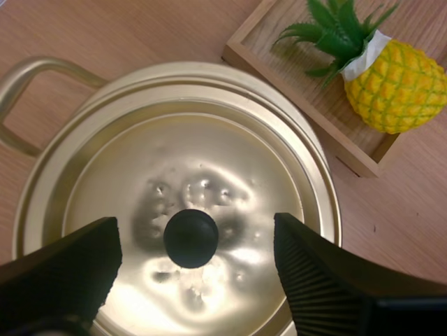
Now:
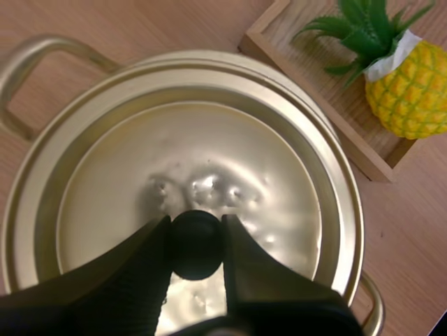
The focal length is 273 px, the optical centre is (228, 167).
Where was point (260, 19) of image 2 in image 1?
[239, 29]
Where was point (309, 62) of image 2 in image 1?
[289, 67]
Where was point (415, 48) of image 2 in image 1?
[386, 47]
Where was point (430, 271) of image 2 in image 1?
[426, 263]
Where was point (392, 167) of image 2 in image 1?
[377, 162]
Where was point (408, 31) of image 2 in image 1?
[377, 31]
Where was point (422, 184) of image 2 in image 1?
[410, 177]
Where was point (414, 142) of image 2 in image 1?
[397, 136]
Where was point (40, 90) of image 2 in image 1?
[37, 109]
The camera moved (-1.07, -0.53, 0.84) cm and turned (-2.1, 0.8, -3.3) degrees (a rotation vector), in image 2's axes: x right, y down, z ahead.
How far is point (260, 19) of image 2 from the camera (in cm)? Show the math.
In image 1: (239, 29)
Lens distortion: small
Without the rotation = (239, 29) rotated by (2.1, -0.8, 3.3) degrees = (244, 17)
Disparity in x = 244 − 260 = -16 px
Pixels from centre = 244 − 228 = 16 px
Depth = (focal length × move right − pixels from centre × move ahead) ÷ disparity = (273 × (-1.07) − 16 × 0.84) ÷ (-16) = (-292.11 − 13.44) ÷ (-16) = -305.55 ÷ (-16) = 19.1 cm
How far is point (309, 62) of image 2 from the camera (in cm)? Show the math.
In image 1: (289, 67)
Lens distortion: small
Without the rotation = (289, 67) rotated by (2.1, -0.8, 3.3) degrees = (292, 59)
Disparity in x = 292 − 309 = -17 px
Pixels from centre = 292 − 228 = 64 px
Depth = (focal length × move right − pixels from centre × move ahead) ÷ disparity = (273 × (-1.07) − 64 × 0.84) ÷ (-17) = (-292.11 − 53.76) ÷ (-17) = -345.87 ÷ (-17) = 20.3 cm
